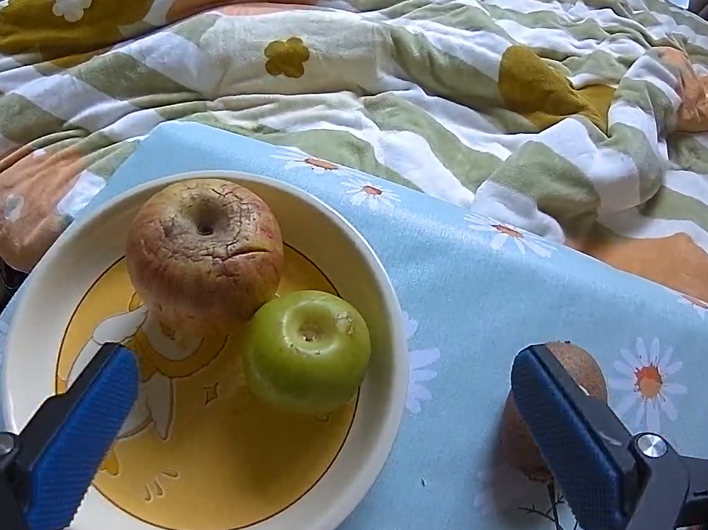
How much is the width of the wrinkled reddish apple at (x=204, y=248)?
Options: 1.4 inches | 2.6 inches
2.6 inches
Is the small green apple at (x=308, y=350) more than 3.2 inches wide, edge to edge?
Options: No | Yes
No
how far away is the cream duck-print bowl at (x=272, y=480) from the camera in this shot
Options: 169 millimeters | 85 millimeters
169 millimeters
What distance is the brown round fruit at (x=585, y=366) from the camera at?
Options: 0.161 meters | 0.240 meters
0.161 meters
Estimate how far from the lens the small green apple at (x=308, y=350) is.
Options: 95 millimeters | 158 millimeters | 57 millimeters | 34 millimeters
158 millimeters
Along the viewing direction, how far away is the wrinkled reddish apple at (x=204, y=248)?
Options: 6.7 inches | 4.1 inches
6.7 inches
